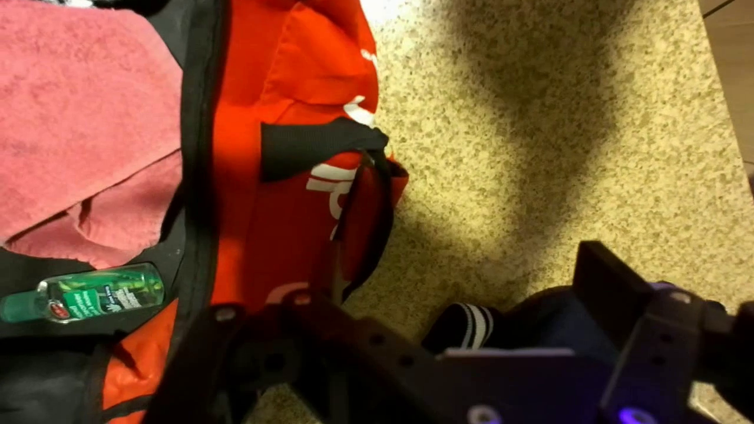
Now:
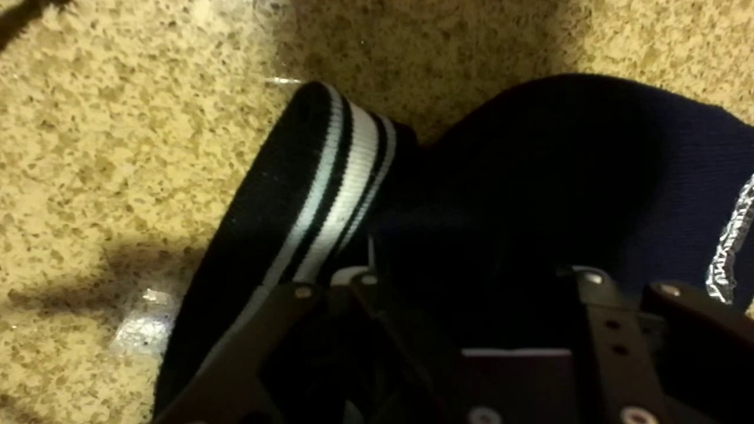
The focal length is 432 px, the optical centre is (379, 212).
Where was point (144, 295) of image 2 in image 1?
hidden
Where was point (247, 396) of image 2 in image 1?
on the gripper
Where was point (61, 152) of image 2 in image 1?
hidden
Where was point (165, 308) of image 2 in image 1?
hidden
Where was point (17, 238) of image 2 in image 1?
hidden
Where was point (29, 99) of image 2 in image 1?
hidden
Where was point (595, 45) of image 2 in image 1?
hidden
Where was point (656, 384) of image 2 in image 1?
on the gripper
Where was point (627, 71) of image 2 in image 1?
hidden
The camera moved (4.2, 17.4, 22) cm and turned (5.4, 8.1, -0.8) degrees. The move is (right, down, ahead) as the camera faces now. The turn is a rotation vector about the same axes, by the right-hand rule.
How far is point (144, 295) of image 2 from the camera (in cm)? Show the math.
Match in image 1: hidden, so can't triangulate
Depth by eye ≈ 19.0 cm
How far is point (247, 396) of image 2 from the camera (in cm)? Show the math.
Match in image 1: it moves with the camera, so can't triangulate
Depth by eye ≈ 8.2 cm
